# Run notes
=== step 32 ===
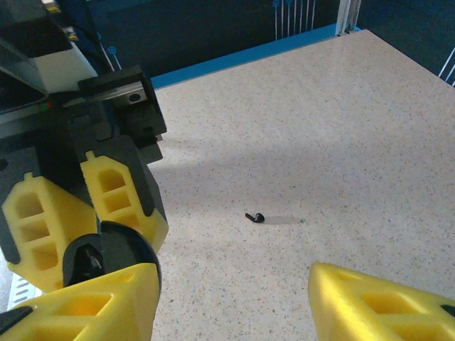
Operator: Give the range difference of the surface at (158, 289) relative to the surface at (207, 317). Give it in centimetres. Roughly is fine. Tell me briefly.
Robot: -27 centimetres.
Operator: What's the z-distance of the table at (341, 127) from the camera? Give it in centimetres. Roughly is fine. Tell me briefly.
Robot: Close to 54 centimetres.
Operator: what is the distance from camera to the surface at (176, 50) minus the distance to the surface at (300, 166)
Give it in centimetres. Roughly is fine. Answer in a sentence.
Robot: It's 23 centimetres farther away.
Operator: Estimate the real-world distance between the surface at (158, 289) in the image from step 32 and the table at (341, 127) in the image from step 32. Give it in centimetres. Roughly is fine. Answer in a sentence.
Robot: The distance is about 52 centimetres.
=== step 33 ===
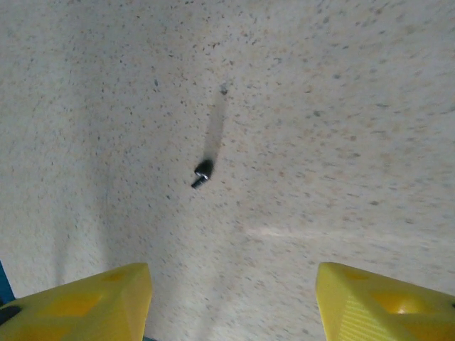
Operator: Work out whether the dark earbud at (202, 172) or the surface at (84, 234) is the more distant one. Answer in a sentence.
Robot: The surface at (84, 234) lies farther out.
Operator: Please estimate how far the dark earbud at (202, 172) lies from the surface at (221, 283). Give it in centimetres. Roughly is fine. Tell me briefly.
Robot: ~12 centimetres
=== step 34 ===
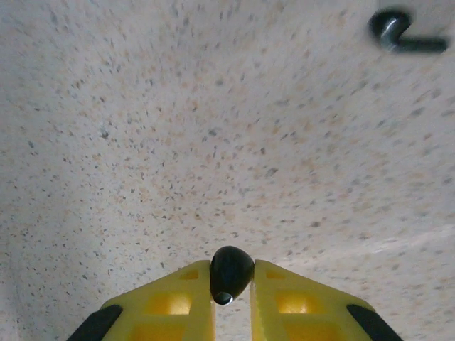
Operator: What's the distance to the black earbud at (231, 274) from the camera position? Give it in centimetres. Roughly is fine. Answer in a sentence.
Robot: I'd say 8 centimetres.
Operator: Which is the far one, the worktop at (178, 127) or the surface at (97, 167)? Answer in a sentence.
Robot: The surface at (97, 167) lies farther out.
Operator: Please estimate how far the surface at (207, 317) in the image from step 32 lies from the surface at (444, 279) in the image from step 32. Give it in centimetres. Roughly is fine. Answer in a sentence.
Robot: That's roughly 31 centimetres.
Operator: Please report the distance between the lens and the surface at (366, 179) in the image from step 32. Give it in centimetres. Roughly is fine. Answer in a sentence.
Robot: Its depth is about 46 centimetres.
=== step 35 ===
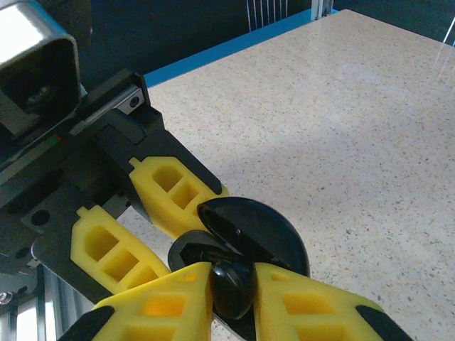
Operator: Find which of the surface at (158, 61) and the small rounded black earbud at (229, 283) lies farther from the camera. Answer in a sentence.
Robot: That's the surface at (158, 61).
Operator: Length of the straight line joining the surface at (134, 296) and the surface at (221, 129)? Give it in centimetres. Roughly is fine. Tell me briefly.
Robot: Roughly 40 centimetres.
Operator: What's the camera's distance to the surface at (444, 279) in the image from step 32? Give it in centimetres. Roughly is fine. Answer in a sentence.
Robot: It's about 35 centimetres away.
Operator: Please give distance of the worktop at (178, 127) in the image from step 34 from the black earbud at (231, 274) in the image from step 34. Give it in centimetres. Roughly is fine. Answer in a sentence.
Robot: It's about 10 centimetres.
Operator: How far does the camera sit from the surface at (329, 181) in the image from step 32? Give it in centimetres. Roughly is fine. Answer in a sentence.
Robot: It's roughly 47 centimetres from the lens.
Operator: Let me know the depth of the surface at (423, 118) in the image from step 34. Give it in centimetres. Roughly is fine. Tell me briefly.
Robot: 12 centimetres or so.
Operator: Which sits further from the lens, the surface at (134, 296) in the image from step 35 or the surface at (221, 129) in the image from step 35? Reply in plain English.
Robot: The surface at (221, 129) in the image from step 35, I'd say.
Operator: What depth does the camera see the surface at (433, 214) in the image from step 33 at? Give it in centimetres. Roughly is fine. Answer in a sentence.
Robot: I'd estimate 18 centimetres.
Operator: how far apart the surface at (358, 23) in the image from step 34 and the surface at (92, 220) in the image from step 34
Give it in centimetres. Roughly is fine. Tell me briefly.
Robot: Roughly 20 centimetres in a straight line.
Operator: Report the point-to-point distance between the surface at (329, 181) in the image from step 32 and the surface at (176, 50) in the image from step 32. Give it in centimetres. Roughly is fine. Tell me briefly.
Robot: Around 52 centimetres.
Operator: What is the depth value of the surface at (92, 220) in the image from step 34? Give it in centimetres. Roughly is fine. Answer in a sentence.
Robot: I'd estimate 20 centimetres.
